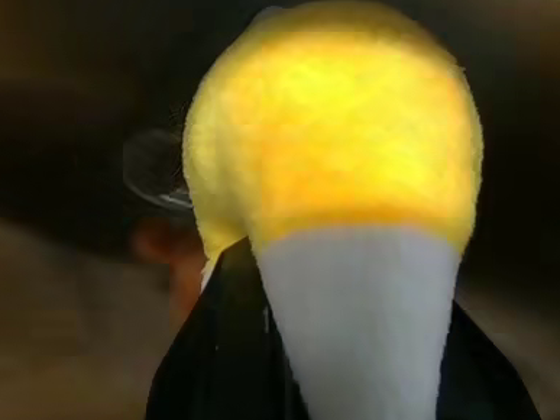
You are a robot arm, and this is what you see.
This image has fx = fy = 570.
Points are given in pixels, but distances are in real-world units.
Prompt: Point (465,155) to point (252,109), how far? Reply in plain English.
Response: Roughly 1.0 inches in a straight line.

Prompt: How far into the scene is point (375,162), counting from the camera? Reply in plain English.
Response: 2.4 inches, roughly.

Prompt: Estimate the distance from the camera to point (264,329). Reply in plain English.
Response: Maybe 2.4 inches.

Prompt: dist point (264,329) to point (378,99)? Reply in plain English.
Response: They're about 1.1 inches apart.

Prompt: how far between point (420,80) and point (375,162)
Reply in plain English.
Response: About 0.5 inches, straight-line.

